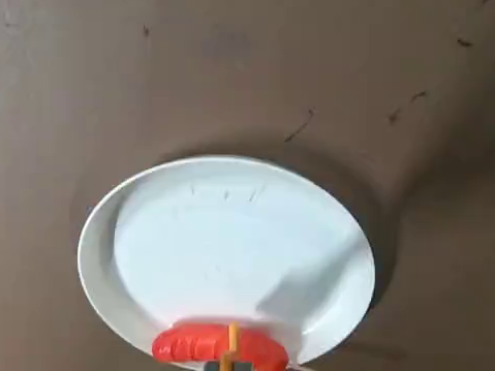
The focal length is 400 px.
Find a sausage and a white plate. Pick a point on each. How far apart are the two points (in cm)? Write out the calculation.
Sausage: pixel (183, 342), depth ~ 25.4 cm
White plate: pixel (204, 236), depth ~ 24.4 cm
Offset across the image ~ 6.9 cm
Depth offset = 25.4 - 24.4 = 1.0 cm
Distance = sqrt(offset across the image**2 + depth offset**2) = sqrt(6.9**2 + 1.0**2) = 7.0 cm
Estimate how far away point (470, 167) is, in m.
0.213
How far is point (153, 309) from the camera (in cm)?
28.7
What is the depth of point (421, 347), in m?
0.306
